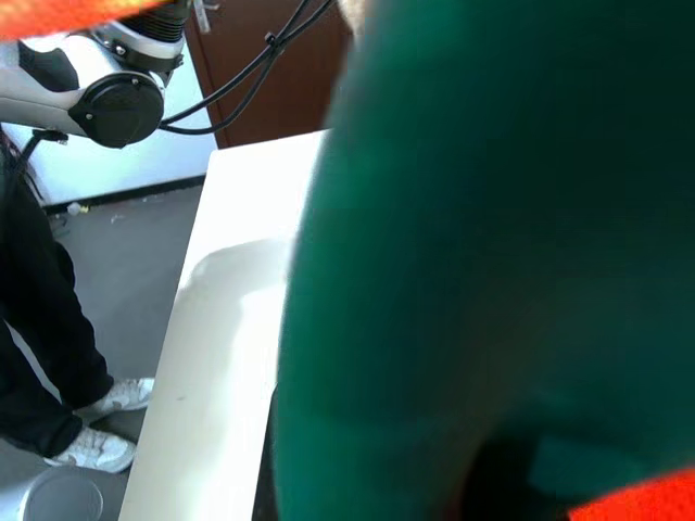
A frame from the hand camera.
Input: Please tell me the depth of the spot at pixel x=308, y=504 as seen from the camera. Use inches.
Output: About 3 inches
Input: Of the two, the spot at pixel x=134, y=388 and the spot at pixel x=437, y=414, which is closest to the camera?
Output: The spot at pixel x=437, y=414
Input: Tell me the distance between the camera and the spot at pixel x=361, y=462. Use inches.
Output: About 3 inches
